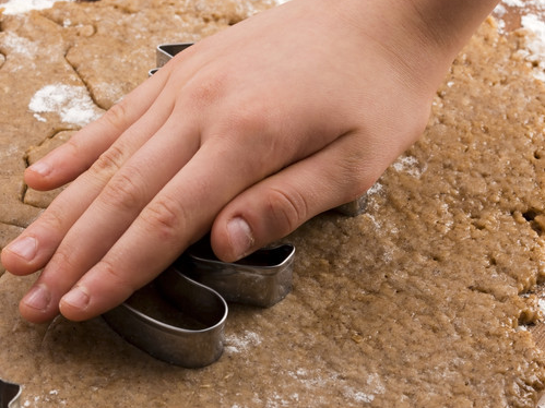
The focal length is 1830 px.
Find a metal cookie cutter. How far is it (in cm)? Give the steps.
Pixel: (203, 288)
Opposite edges: (167, 362), (190, 43)
Span in the image = √((190 − 167)² + (362 − 43)²) = 320 px
Real span ≈ 8.9 cm
Distance = focal length × real span / span in the image = 1830 × 8.9 / 320 = 50.9 cm
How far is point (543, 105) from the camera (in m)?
0.56
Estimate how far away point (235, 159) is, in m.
0.50
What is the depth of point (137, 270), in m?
0.50
